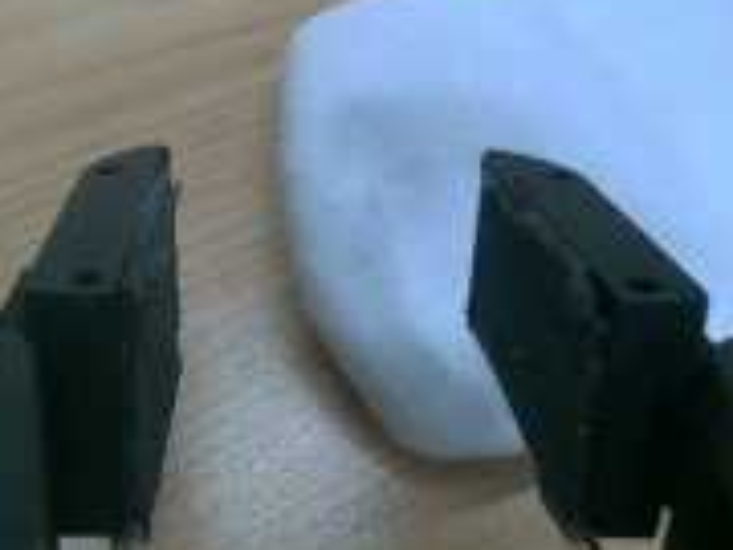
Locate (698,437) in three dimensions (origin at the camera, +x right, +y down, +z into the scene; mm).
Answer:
(27, 14, 78)

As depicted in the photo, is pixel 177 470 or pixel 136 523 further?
pixel 177 470

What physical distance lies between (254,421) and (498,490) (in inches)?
1.35

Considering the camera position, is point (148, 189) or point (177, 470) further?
point (177, 470)

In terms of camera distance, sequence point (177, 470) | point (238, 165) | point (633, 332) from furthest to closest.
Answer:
point (238, 165) > point (177, 470) > point (633, 332)

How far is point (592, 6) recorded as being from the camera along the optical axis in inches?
6.58

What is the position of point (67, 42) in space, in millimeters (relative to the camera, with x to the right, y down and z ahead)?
(-52, -40, 147)

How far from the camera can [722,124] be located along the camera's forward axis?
0.158 meters

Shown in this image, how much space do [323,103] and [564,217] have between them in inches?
2.12

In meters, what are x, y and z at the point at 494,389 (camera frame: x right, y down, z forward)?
(0.017, 0.015, 0.122)

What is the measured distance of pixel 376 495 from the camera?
0.120m

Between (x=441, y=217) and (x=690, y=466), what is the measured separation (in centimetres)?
5.9

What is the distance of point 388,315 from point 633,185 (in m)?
0.051

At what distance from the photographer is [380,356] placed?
0.124 m

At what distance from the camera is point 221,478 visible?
0.118 meters

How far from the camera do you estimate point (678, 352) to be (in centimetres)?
8.0

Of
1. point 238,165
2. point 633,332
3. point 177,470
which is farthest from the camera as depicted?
point 238,165

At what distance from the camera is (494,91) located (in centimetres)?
14.6

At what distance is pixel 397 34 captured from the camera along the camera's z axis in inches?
5.75

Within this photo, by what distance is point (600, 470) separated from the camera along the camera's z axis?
84 millimetres

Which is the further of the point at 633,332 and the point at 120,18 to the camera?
the point at 120,18

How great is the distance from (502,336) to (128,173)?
0.152ft

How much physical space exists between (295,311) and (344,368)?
1.2 cm
